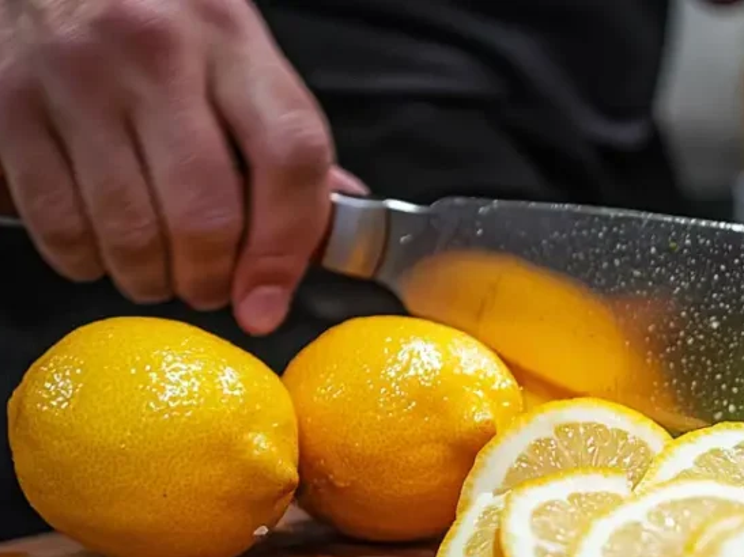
**Question:** How far off is the whole lemon @ (154, 442) from the stainless steel blade @ (593, 296) in millimeters? Just the number.
**Answer:** 126

